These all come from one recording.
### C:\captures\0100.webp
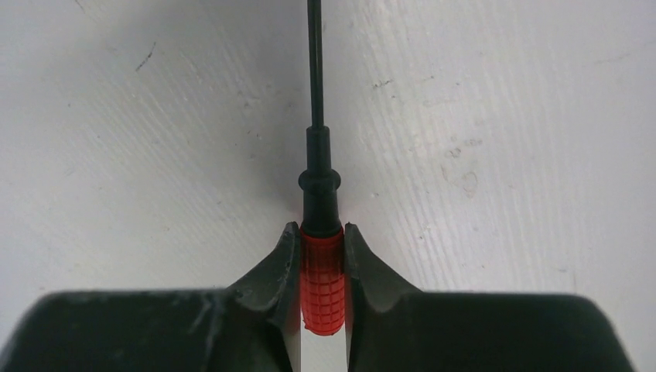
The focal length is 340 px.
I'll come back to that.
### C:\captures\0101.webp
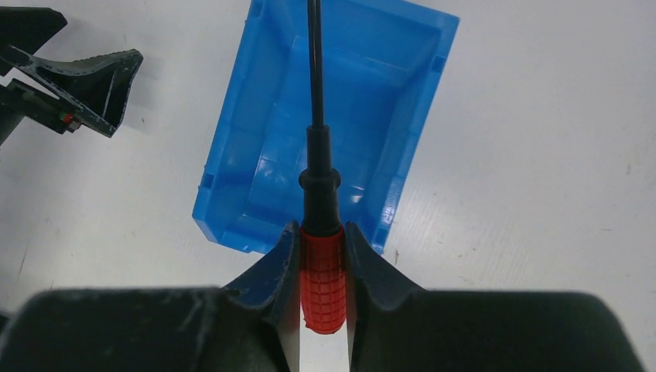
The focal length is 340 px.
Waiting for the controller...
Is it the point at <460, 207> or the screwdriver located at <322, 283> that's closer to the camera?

screwdriver located at <322, 283>

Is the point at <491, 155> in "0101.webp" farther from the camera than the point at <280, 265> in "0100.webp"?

yes

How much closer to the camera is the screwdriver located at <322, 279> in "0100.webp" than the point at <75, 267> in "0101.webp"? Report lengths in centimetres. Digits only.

25.8

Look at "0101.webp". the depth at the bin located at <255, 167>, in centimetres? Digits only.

36.3

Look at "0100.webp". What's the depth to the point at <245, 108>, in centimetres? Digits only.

13.6

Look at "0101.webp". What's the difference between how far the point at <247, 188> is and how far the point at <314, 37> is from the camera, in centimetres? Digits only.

24.4

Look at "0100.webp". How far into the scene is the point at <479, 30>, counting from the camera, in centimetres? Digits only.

12.5

